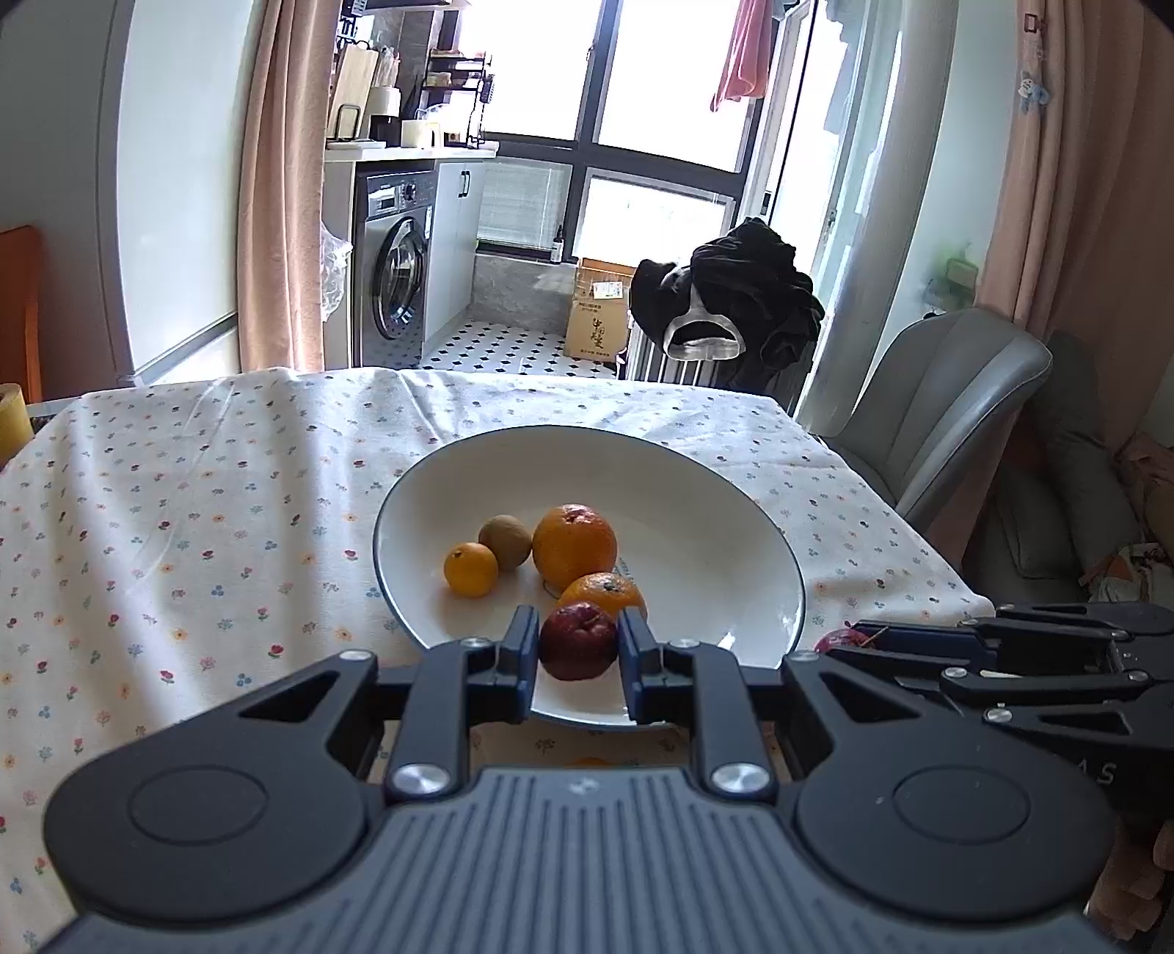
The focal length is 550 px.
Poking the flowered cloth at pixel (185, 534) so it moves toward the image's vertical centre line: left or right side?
left
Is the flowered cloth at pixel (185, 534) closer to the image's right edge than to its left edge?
no
